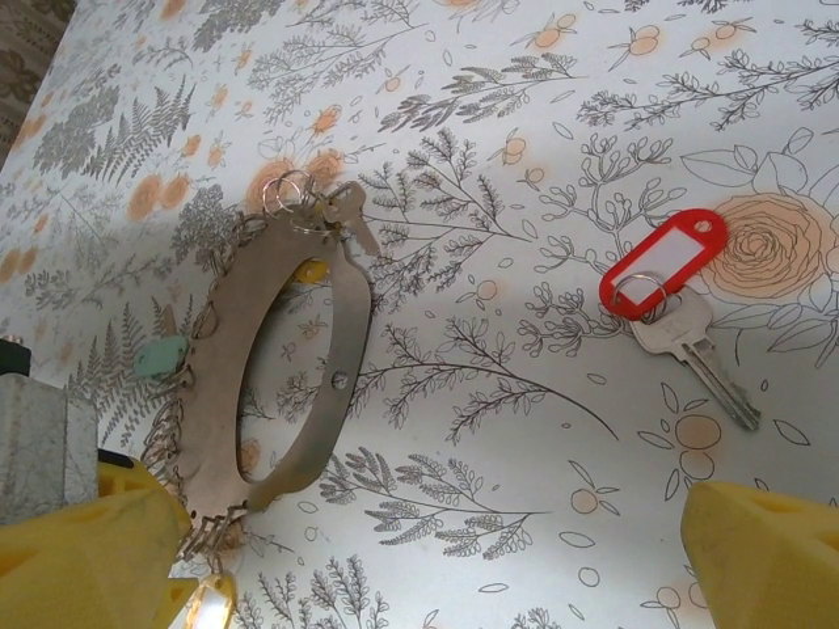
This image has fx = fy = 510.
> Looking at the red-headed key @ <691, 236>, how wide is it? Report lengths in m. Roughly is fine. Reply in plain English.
Around 0.02m across.
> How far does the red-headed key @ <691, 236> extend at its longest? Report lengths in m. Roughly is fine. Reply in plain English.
around 0.05m
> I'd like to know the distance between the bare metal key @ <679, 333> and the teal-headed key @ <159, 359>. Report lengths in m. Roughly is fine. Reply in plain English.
Around 0.29m.
